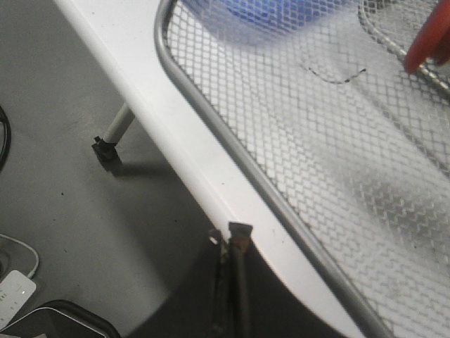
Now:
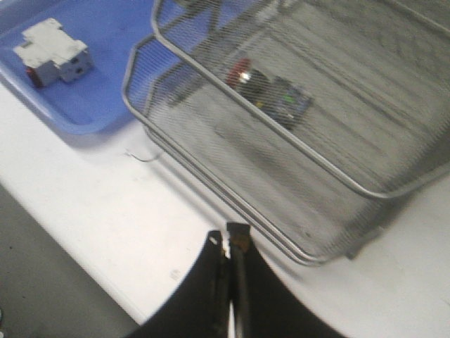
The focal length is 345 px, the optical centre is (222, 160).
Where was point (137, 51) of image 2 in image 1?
out of view
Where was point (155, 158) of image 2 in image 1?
[345, 80]
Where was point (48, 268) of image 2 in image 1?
[96, 225]
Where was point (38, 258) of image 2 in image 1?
[88, 212]
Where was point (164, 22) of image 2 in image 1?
out of view
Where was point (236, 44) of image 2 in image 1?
out of view
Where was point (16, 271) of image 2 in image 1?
[62, 221]
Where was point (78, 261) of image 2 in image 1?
[217, 213]
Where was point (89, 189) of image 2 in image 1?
[243, 105]
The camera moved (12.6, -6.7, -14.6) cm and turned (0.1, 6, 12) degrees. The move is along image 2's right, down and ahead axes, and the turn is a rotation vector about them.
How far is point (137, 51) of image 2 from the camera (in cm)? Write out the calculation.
In image 1: out of view, so can't triangulate
Depth ≈ 31.5 cm
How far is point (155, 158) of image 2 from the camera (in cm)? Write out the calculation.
In image 1: (345, 80)
Lens distortion: small
With the camera's turn undone = (345, 80) rotated by (-0.1, -6, -12) degrees = (287, 63)
Parallax in x = 287 - 155 = 132 px
Pixels from centre = 287 - 222 = 65 px
Depth = (focal length * move right - pixels from centre * move ahead) / parallax = (345 * 12.6 - 65 * (-14.6)) / 132 = (4347 - (-949)) / 132 = 5296 / 132 = 40.1 cm
